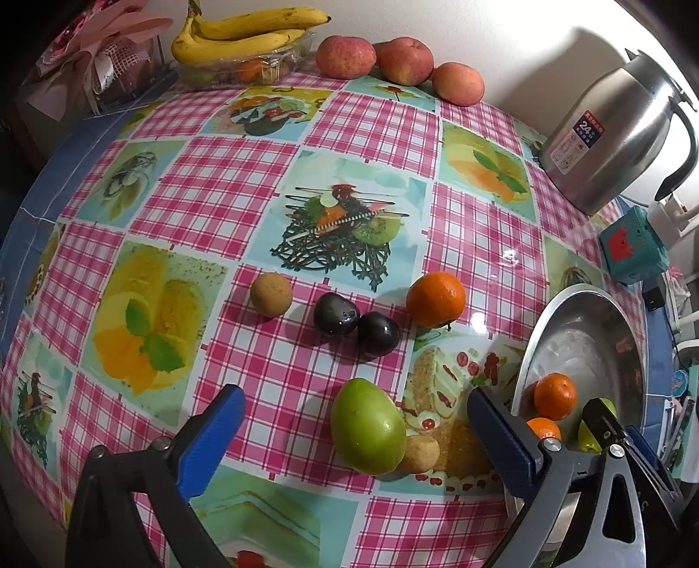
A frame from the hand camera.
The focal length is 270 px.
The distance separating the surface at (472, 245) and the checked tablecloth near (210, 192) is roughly 220 millimeters.
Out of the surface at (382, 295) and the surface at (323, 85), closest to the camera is the surface at (382, 295).
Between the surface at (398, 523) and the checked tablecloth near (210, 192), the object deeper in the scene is the checked tablecloth near (210, 192).
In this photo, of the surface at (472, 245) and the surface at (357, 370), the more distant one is the surface at (472, 245).
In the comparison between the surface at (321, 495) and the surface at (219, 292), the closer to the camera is the surface at (321, 495).
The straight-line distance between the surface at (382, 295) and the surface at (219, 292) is 109 millimeters.
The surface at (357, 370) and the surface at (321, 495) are 84 millimeters apart.
